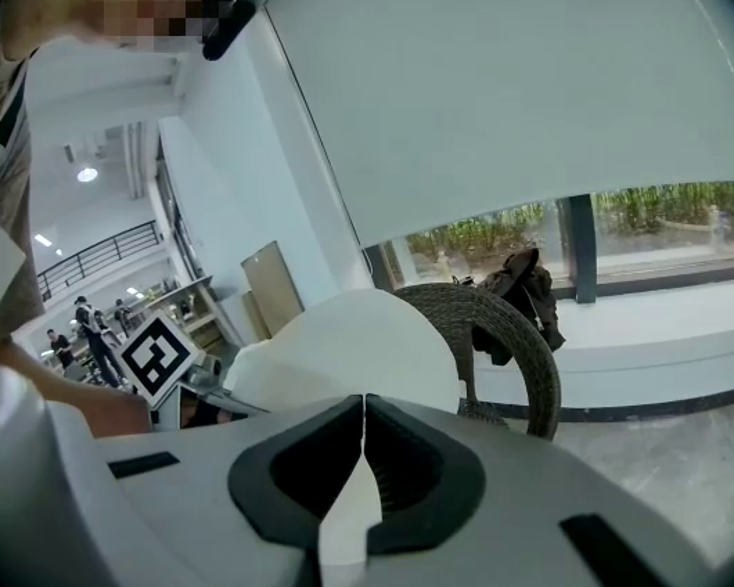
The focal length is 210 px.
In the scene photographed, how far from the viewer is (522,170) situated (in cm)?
50.3

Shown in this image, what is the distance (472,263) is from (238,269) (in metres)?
1.659

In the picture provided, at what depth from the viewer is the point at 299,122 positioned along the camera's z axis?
2.607 feet

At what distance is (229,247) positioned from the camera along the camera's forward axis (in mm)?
1452

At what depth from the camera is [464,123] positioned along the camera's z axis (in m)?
0.534

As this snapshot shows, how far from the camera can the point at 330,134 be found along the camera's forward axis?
81.8cm

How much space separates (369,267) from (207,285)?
1420 mm

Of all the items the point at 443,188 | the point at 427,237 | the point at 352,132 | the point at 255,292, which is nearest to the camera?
the point at 443,188

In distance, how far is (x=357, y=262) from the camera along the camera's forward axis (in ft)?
3.354

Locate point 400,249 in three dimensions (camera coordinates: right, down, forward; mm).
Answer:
(207, -266, 1250)

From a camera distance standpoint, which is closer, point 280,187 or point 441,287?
point 441,287

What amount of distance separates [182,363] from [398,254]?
1.187 m

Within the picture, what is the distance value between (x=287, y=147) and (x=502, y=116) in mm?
810

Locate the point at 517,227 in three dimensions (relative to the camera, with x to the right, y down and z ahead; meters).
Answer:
(0.741, -0.323, 0.877)

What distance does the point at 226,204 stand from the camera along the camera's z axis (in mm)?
1213

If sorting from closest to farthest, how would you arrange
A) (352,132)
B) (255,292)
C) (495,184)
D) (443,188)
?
(495,184) → (443,188) → (352,132) → (255,292)

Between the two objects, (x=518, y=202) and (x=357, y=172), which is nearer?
(x=518, y=202)

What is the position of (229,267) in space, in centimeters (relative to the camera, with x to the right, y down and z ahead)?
(-120.8, -22.3, 163.5)

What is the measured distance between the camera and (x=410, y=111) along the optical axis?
60.3 cm

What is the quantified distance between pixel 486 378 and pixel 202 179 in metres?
2.252

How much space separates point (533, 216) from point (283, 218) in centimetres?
118.2

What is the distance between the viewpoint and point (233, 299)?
156.1cm

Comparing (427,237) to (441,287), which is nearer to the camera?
(441,287)
